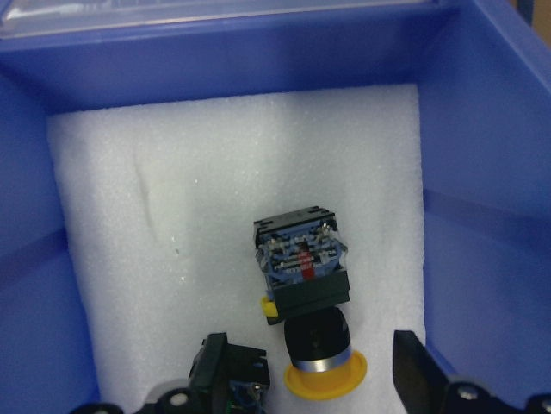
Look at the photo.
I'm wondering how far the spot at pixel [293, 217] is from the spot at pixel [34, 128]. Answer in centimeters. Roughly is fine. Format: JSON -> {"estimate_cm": 12}
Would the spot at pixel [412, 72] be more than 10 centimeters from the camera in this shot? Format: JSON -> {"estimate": true}
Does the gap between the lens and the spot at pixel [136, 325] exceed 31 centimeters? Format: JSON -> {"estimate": false}
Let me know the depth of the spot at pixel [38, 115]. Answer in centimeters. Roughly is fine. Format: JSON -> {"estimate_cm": 18}
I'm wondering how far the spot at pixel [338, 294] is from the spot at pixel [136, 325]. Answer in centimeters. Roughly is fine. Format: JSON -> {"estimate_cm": 10}
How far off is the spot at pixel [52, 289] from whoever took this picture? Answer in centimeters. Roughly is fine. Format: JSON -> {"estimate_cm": 18}
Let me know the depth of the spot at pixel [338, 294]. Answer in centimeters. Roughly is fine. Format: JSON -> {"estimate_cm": 18}
